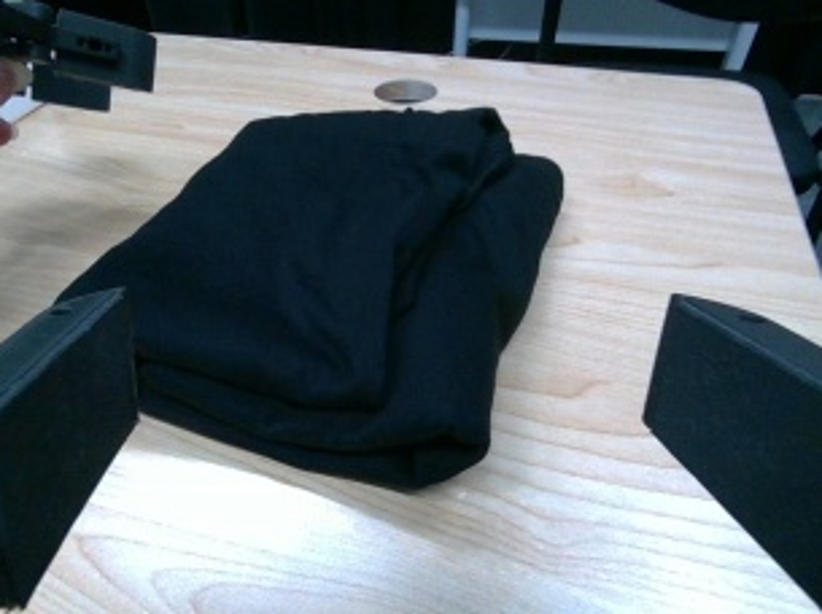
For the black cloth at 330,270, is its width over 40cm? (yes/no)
no
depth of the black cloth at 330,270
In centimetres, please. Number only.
24.0
